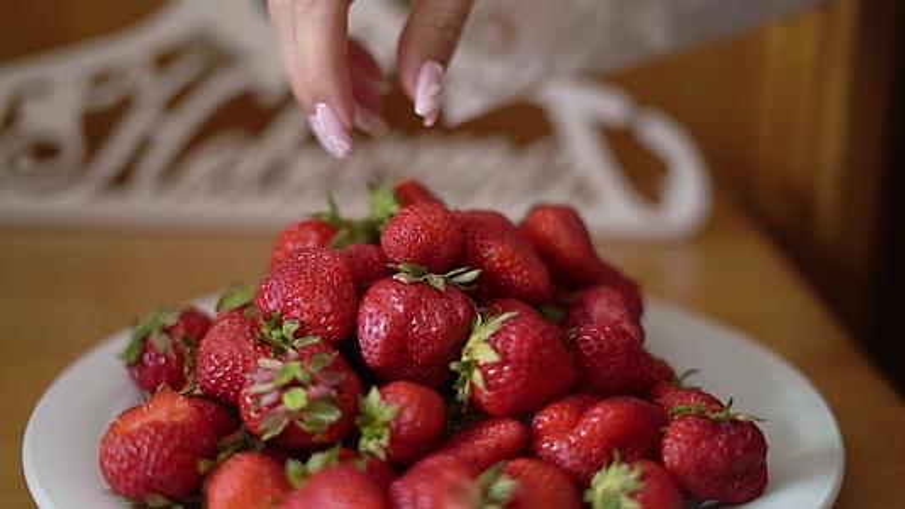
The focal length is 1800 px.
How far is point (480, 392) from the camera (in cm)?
52.0
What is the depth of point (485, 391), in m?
0.519
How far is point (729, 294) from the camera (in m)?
0.778
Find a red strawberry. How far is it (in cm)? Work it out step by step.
Position in the image: (595, 433)
Endpoints: (534, 441), (665, 421)
Span in the image = sqrt((665 - 534)**2 + (441 - 421)**2) = 133 px
Physical span ~ 3.8 cm
Depth = focal length * physical span / span in the image = 1800 * 3.8 / 133 = 51.4 cm
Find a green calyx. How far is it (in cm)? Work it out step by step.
Position in the image: (477, 353)
Endpoints: (458, 399), (494, 316)
Span in the image = sqrt((494 - 458)**2 + (399 - 316)**2) = 90 px
Physical span ~ 2.6 cm
Depth = focal length * physical span / span in the image = 1800 * 2.6 / 90 = 52.0 cm
